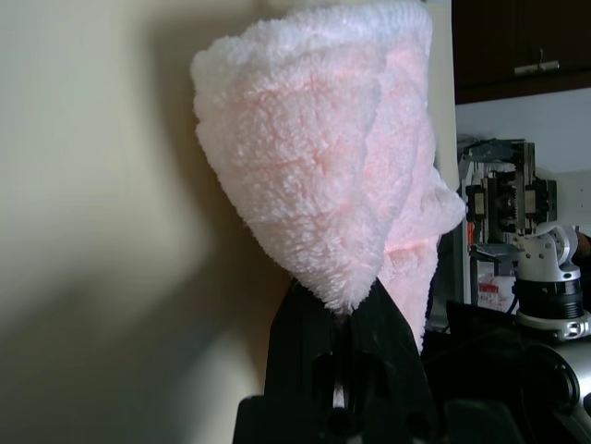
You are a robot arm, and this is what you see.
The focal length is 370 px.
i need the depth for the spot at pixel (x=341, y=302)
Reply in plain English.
8.9 centimeters, roughly.
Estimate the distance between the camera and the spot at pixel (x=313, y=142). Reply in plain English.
Somewhere near 8.3 centimeters.
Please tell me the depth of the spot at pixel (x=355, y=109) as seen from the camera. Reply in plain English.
About 8.8 centimeters.
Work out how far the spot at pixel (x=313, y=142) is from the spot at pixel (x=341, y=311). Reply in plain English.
I'd say 4.1 centimeters.
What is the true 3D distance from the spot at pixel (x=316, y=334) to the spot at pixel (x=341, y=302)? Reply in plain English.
The distance is about 1.1 centimeters.
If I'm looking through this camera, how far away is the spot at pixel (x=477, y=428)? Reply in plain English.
The camera is 6.1 centimeters from the spot at pixel (x=477, y=428).
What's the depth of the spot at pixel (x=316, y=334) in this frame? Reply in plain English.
Depth: 8.3 centimeters.
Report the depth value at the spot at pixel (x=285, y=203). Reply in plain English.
It's roughly 8.4 centimeters from the lens.
